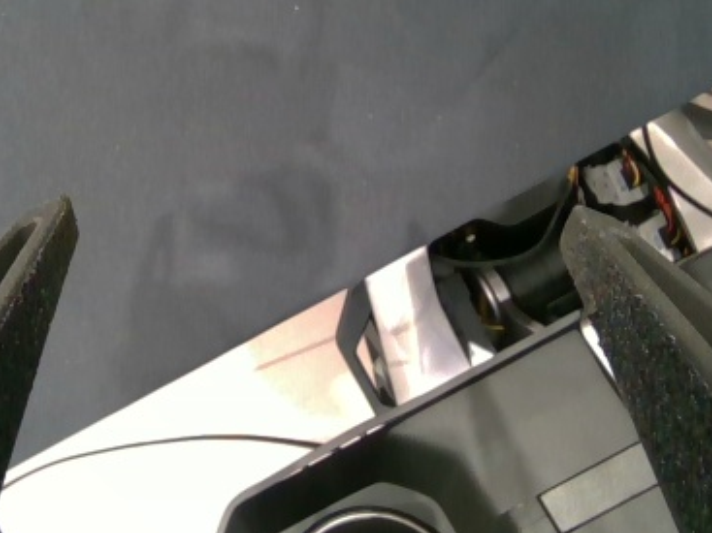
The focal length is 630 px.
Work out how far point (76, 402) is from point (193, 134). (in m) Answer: 0.128
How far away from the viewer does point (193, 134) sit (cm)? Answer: 25.7
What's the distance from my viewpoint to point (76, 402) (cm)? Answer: 26.4
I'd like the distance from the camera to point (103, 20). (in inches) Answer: 9.5
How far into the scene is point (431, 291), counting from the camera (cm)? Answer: 84.0
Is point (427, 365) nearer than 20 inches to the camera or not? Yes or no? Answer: No.
